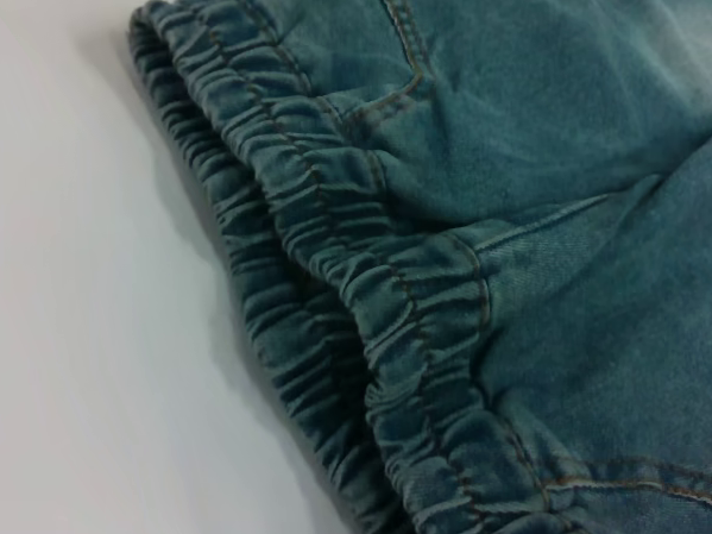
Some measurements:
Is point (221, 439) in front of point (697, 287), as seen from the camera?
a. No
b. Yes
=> b. Yes
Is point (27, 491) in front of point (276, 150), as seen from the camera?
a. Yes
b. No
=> a. Yes
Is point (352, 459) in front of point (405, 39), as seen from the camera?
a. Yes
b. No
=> a. Yes
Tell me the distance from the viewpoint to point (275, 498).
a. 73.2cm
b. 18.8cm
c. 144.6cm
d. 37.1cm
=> b. 18.8cm
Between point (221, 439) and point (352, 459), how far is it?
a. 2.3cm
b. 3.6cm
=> b. 3.6cm
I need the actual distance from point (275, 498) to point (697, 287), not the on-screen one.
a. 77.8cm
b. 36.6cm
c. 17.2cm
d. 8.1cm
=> c. 17.2cm
